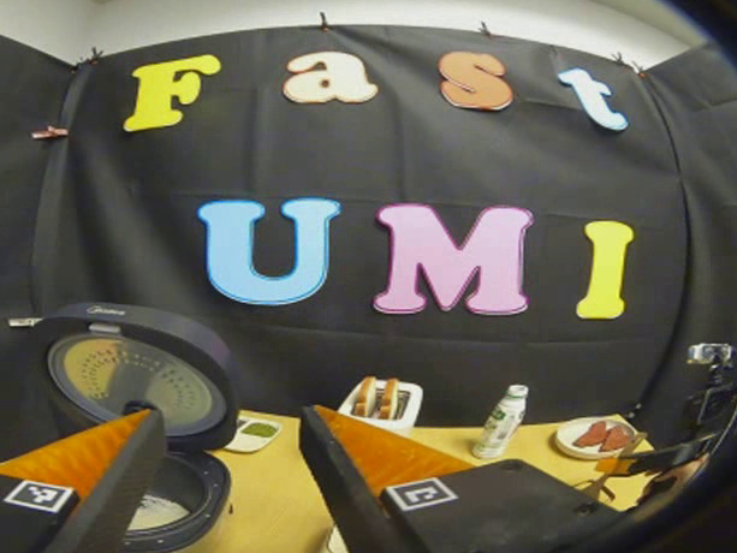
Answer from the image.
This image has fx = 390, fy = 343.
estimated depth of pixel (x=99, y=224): 90.8 cm.
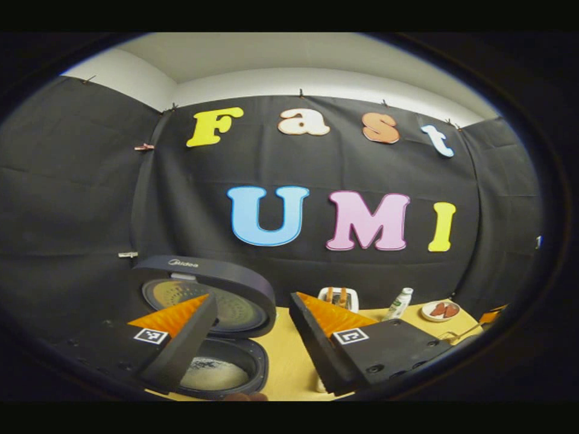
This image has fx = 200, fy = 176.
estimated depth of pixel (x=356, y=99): 86.5 cm.
